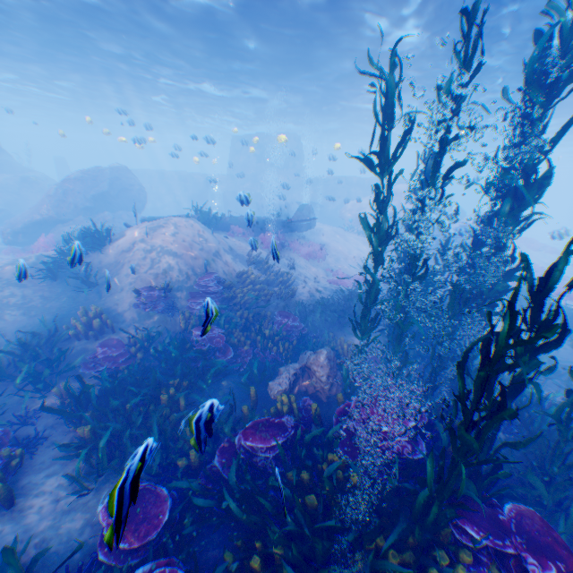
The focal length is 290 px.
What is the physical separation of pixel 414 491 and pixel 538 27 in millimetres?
19109

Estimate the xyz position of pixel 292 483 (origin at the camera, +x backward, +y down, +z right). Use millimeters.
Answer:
(-4781, 3295, 97)

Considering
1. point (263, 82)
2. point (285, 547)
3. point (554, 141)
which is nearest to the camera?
point (285, 547)

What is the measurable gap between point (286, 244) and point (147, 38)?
13995 mm

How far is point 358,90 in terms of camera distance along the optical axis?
2269cm

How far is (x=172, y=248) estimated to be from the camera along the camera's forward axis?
1130 cm

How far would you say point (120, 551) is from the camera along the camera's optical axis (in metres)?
4.11

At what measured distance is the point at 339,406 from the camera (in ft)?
19.3

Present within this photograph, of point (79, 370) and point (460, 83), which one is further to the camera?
point (79, 370)

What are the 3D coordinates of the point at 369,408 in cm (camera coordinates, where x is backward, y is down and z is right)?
(-506, 216, 146)

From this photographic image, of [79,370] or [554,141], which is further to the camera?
[79,370]

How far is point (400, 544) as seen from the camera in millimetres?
3916

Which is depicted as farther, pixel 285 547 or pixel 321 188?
pixel 321 188

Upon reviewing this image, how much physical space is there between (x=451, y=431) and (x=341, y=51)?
19.7 metres

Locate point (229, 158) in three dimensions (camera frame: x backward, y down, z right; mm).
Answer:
(-37469, -16802, -7435)

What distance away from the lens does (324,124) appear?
119 ft

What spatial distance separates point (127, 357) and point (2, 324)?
4.47 metres

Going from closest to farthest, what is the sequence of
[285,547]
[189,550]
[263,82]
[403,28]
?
[285,547] < [189,550] < [403,28] < [263,82]

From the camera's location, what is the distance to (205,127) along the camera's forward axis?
45.1 meters

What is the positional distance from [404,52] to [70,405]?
2162cm

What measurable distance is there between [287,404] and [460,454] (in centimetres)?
385

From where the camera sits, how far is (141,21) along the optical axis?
47.5ft

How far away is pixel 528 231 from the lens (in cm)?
4975
